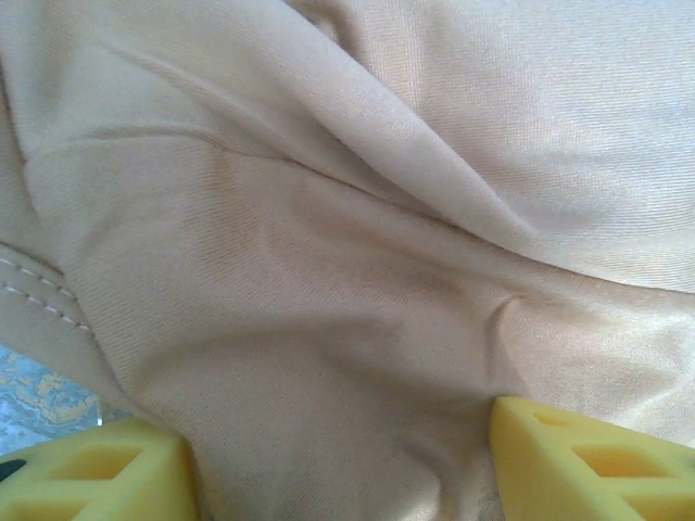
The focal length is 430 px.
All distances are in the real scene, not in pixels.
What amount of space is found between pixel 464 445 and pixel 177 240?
74 millimetres

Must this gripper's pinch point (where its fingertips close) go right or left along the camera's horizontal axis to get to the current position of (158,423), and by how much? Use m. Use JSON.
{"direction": "left", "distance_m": 0.036}

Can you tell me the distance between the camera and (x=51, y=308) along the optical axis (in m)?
0.081

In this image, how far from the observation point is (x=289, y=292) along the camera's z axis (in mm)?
83

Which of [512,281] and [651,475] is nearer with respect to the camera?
[651,475]

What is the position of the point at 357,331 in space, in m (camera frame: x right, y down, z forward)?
(0.001, 0.014, 0.086)

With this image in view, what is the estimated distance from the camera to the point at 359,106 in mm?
77

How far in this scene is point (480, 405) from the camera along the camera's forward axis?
0.303 ft

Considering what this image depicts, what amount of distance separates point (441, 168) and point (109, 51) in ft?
0.212

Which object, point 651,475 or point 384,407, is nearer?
point 651,475

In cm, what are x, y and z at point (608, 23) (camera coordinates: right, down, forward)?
(5.3, -4.9, 8.6)

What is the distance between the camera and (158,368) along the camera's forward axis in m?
0.077

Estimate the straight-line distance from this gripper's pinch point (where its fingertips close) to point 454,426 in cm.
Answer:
2.1

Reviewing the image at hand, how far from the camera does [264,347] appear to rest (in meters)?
0.083

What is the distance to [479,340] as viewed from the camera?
0.305 feet

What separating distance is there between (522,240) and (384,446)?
52 mm

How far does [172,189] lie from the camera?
7.9 centimetres

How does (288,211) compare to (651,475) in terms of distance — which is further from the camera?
(288,211)

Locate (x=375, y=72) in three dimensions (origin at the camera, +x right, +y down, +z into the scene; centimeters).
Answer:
(0.4, -3.6, 8.2)

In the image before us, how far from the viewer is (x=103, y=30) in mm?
75

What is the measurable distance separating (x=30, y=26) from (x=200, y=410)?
0.074 m

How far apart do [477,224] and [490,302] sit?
20mm

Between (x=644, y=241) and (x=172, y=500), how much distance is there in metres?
0.105

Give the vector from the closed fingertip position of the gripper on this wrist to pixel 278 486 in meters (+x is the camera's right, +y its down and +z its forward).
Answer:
(-0.015, 0.008, -0.012)
